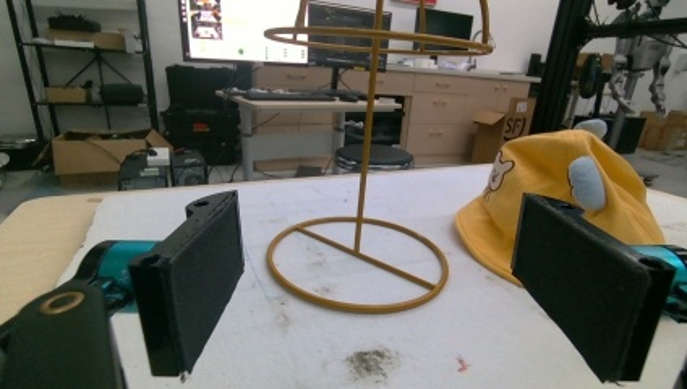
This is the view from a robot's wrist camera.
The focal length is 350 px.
Query: What's the camera depth reading for pixel <512, 324>, in feet? Format: JSON
Result: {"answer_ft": 0.8}
Query: What's the camera depth reading for pixel <300, 143>, in feet? Format: JSON
Result: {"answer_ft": 6.8}
Query: What's the camera depth reading for pixel <193, 130>, in feet? Format: JSON
Result: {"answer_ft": 9.0}
Query: What's the camera depth reading for pixel <452, 101>, in feet? Format: JSON
Result: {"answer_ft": 10.1}
Query: What's the camera depth reading for pixel <516, 299>, in feet? Format: JSON
Result: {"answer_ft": 0.9}
